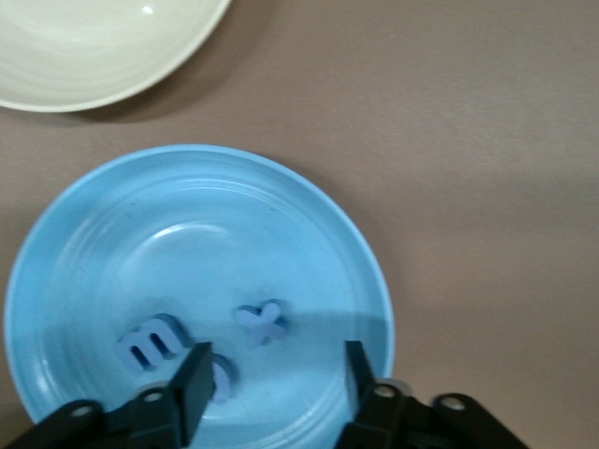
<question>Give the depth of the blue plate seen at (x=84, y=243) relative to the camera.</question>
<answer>~192 millimeters</answer>
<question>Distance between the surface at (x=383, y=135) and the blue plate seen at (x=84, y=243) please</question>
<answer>~171 millimeters</answer>
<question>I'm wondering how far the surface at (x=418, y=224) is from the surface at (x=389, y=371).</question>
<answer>~80 millimeters</answer>
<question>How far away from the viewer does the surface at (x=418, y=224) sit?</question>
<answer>~201 millimeters</answer>
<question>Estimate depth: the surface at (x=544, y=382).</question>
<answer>~212 millimeters</answer>
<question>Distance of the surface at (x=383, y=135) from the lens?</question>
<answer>~196 millimeters</answer>
